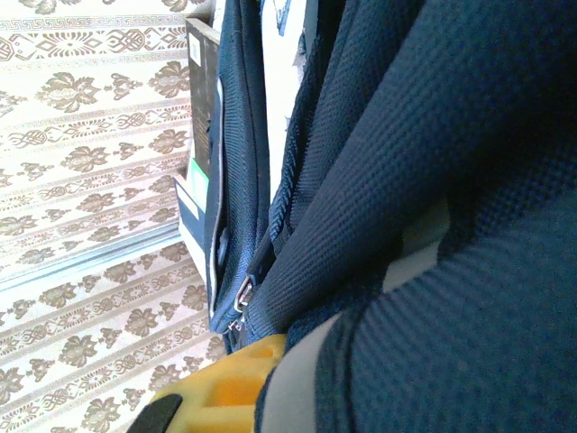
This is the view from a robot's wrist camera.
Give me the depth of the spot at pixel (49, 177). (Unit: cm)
53.3

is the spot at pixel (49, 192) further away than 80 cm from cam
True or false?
false

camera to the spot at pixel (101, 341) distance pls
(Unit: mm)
769

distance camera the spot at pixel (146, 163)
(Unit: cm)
63.1

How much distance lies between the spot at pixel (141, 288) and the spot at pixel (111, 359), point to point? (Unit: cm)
16.7

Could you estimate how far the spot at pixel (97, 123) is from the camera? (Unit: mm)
493

